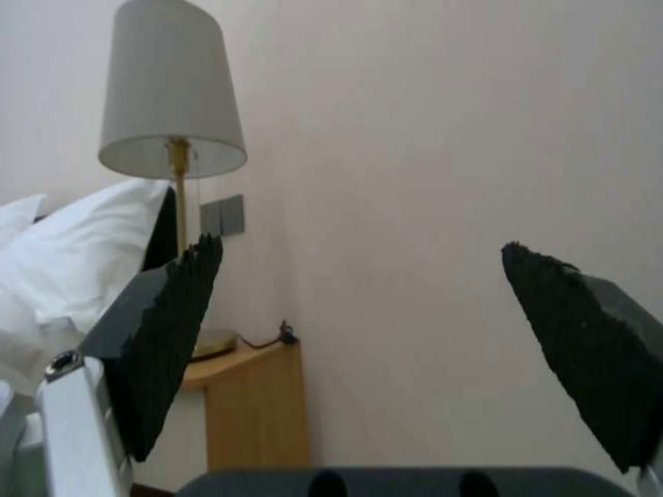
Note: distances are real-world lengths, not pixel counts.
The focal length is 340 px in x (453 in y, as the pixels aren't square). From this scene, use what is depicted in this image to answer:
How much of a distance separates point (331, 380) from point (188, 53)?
679mm

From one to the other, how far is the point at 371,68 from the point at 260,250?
0.493m

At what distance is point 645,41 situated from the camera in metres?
0.620

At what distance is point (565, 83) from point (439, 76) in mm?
253

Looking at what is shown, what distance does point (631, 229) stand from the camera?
626 mm

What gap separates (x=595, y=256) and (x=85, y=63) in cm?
173.3

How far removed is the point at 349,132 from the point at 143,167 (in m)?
0.525

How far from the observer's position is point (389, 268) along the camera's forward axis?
83.5 cm

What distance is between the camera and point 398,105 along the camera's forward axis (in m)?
0.829

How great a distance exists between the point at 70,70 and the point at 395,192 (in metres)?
1.404

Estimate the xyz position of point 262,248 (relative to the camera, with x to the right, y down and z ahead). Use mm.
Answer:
(-207, -3, 1000)

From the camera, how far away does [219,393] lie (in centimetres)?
59.3

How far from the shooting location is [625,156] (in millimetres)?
631

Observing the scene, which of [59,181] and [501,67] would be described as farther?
[59,181]

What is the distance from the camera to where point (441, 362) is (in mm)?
779

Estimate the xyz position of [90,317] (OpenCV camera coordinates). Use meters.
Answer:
(-0.600, 0.125, 0.824)

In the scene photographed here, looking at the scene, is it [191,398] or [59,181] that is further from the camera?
[59,181]

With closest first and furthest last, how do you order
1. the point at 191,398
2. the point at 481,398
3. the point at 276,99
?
1. the point at 191,398
2. the point at 481,398
3. the point at 276,99

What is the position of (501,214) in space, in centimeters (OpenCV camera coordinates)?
(36.6, -5.9, 72.5)

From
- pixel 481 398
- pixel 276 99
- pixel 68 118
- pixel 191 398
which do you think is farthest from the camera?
pixel 68 118

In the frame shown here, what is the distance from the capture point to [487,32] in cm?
74.1

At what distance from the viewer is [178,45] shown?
0.704m
